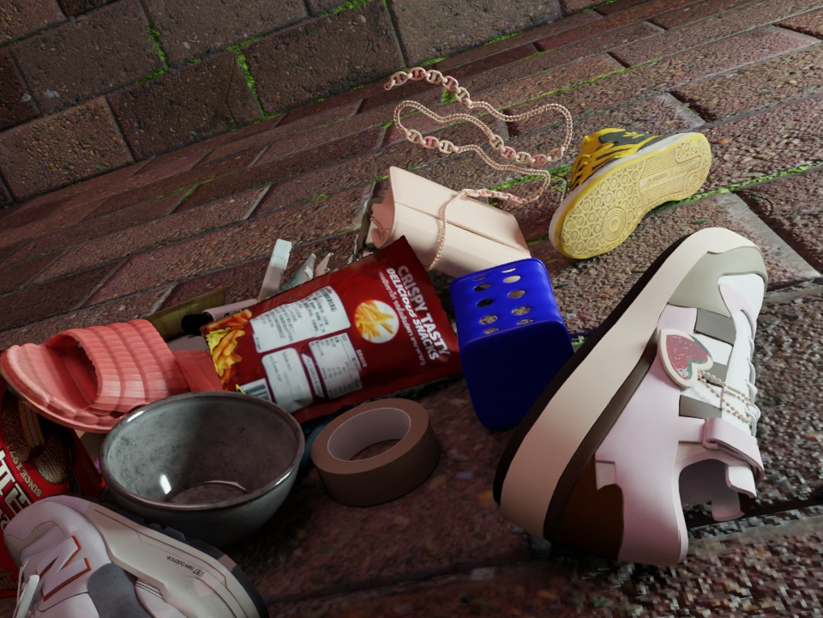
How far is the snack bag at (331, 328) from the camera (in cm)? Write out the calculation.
Opposite edges: (223, 388), (436, 293)
True size ≈ 20.1 cm
Size in the image = √((436 - 223)² + (388 - 293)²) = 233 px
Focal length ≈ 790 px
Distance = focal length · true size / size in the image = 790 · 20.1 / 233 = 68.2 cm
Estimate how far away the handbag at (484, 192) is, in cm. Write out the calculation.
Opposite edges: (433, 69), (433, 270)
True size ≈ 19.3 cm
Size in the image = 270 - 69 = 201 px
Distance = focal length · true size / size in the image = 790 · 19.3 / 201 = 75.9 cm
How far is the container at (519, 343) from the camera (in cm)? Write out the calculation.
Opposite edges: (472, 272), (517, 425)
True size ≈ 12.5 cm
Size in the image = √((517 - 472)² + (425 - 272)²) = 159 px
Distance = focal length · true size / size in the image = 790 · 12.5 / 159 = 62.1 cm
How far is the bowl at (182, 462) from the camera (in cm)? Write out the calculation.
Opposite edges: (100, 458), (302, 458)
True size ≈ 14.9 cm
Size in the image = 302 - 100 = 202 px
Distance = focal length · true size / size in the image = 790 · 14.9 / 202 = 58.3 cm
